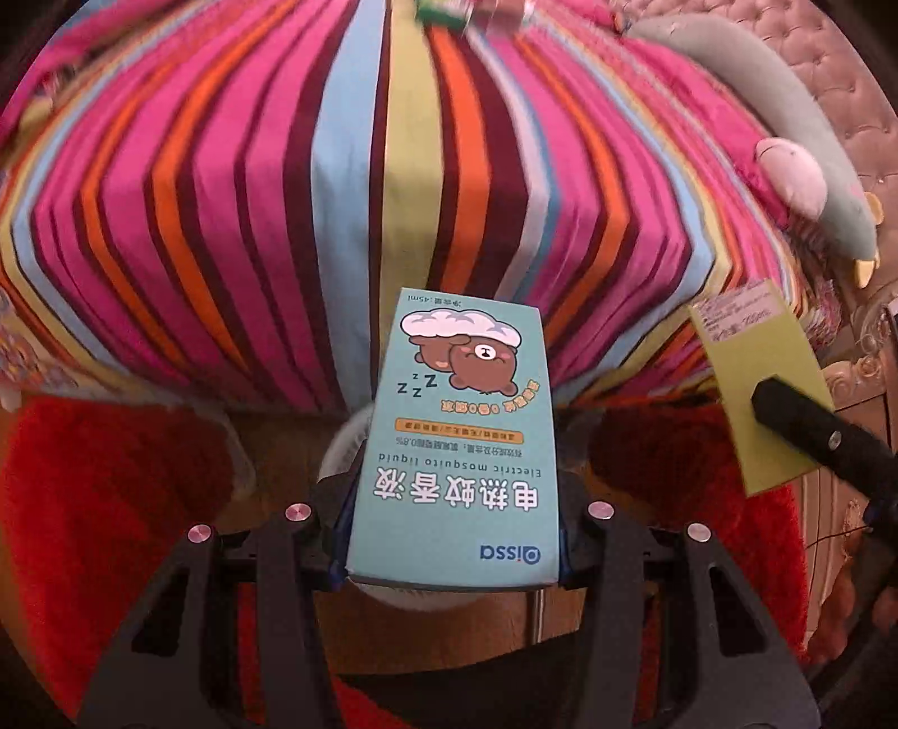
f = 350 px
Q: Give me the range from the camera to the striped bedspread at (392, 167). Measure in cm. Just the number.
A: 14.9
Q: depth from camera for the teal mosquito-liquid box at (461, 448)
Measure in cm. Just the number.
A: 7.7
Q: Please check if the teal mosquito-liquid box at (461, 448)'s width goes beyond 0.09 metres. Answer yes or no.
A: No
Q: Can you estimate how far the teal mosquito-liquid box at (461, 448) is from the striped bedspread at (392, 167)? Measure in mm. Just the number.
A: 140
